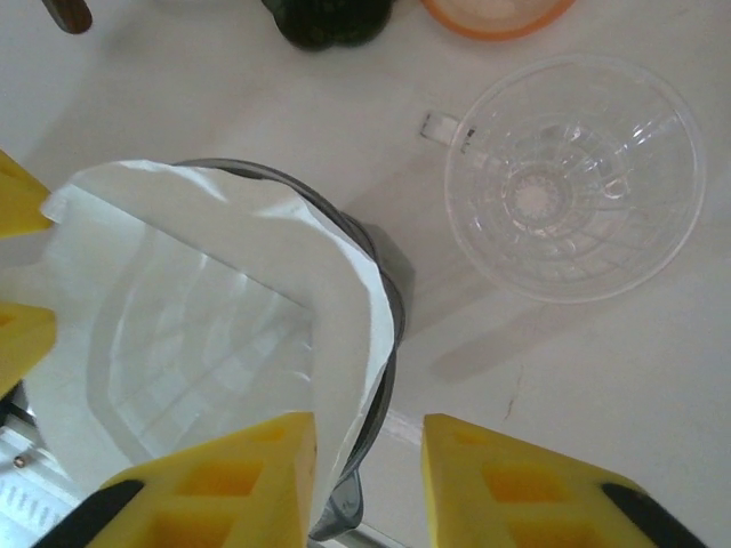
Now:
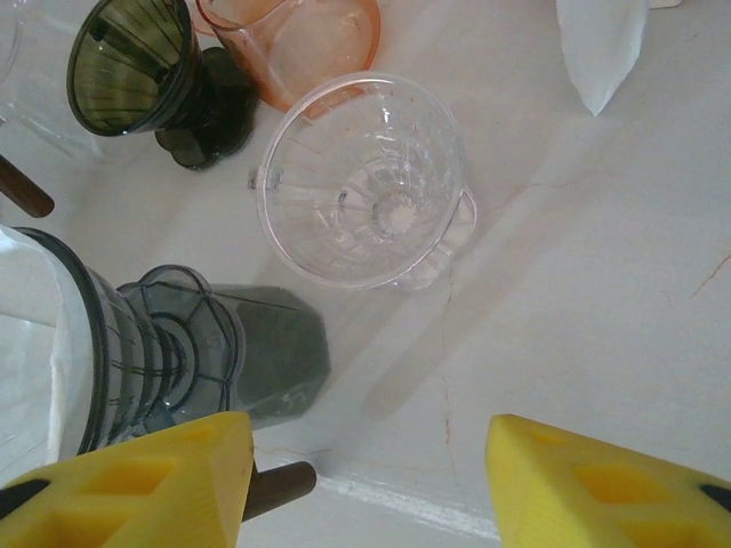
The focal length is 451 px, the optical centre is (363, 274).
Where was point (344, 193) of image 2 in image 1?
[500, 161]
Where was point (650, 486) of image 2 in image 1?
on the gripper
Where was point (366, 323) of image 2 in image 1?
[460, 291]
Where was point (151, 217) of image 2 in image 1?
[224, 84]
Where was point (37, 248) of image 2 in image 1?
[332, 237]
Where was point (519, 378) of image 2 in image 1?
[591, 384]
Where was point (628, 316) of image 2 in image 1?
[709, 363]
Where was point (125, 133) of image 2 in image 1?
out of view
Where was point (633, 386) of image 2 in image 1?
[686, 419]
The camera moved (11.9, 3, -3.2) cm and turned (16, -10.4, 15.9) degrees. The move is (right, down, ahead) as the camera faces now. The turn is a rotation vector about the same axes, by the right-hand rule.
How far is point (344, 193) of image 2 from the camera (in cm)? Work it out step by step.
In image 1: (500, 161)
Lens distortion: small
Corrected for the turn = (500, 161) rotated by (-16, 10.4, -15.9) degrees = (566, 239)
Parallax in x = 566 - 344 = 222 px
Pixels from centre = 566 - 363 = 203 px
Depth = (focal length × move right - pixels from centre × move ahead) / parallax = (451 × 11.9 - 203 × (-3.2)) / 222 = (5366.9 - (-649.6)) / 222 = 6016.5 / 222 = 27.1 cm
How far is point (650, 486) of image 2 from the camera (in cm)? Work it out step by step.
In image 1: it moves with the camera, so can't triangulate
Estimated depth ≈ 6.4 cm
